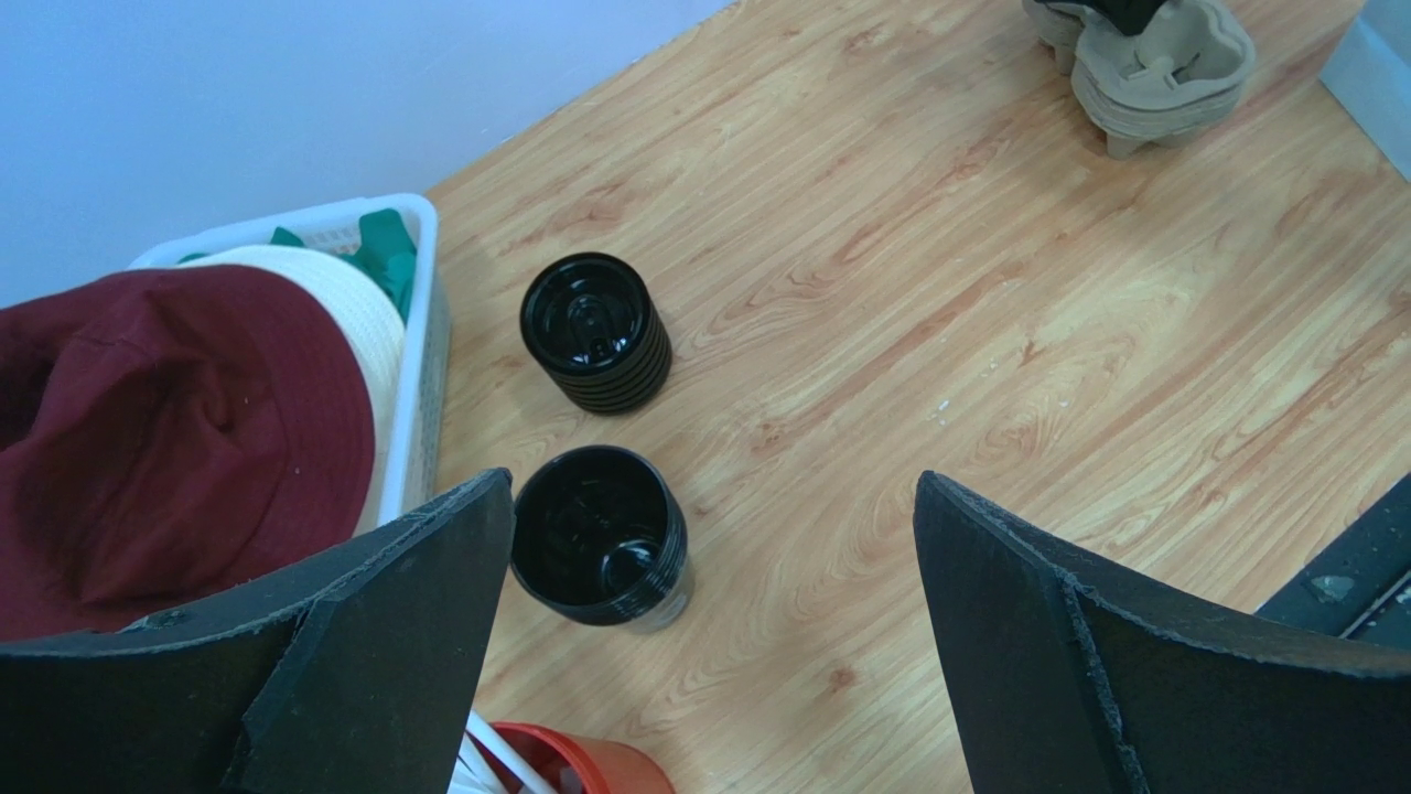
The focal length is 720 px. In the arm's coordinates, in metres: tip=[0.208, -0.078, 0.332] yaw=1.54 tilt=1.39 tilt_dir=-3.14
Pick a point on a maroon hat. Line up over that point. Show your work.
Maroon hat: pixel (189, 409)
Where the gripper would land: (813, 701)
Gap right in the image: about -0.304 m
Gap up in the image: about 0.118 m
Image right, in the arm's axes = (cos(yaw), sin(yaw)) = (cos(1.54), sin(1.54)) = (0.031, 1.000)
Image up, in the arm's axes = (-sin(yaw), cos(yaw)) = (-1.000, 0.031)
Move = gap right * image right + gap up * image up = -0.304 * (0.031, 1.000) + 0.118 * (-1.000, 0.031) = (-0.127, -0.300) m
New position = tip + move = (0.208, -0.078) + (-0.127, -0.300) = (0.081, -0.378) m
Distance to move = sqrt((-0.127)^2 + (-0.300)^2) = 0.326 m
Lined up before the move (within 0.02 m)? 0.326 >= 0.02, so no
